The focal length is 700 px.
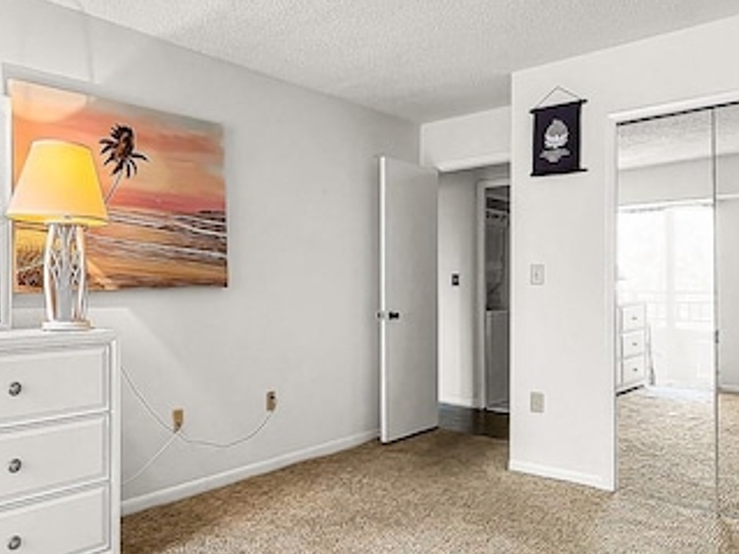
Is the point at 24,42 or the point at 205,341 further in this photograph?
the point at 205,341

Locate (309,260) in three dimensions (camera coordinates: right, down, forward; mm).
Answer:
(-416, -104, 4540)

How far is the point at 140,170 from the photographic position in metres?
3.39

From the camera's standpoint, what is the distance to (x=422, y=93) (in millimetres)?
4873

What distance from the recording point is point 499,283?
6804 mm

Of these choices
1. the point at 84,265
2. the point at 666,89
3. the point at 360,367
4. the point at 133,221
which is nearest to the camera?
the point at 84,265

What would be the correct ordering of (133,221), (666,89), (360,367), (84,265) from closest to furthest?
(84,265), (133,221), (666,89), (360,367)

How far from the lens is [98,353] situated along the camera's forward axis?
2617 mm

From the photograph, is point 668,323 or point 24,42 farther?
point 668,323

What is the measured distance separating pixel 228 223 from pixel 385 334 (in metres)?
1.53

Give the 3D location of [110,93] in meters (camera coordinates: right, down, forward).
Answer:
(-1.28, -0.90, 3.28)

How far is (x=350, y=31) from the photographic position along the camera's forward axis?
3.63 metres

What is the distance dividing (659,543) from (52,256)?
289 cm

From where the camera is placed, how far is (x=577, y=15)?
3616mm

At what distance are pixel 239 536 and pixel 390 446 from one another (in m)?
1.97

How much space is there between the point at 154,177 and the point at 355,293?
6.16 feet

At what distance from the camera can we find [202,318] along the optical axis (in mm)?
3754

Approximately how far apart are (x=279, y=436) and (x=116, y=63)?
7.75ft

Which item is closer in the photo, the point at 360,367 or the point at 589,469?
the point at 589,469

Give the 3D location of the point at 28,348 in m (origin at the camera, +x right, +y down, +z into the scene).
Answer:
(-1.24, 0.26, 2.36)

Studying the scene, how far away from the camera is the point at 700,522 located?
11.9 ft

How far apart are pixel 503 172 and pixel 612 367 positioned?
3004 millimetres

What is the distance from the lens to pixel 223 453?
152 inches
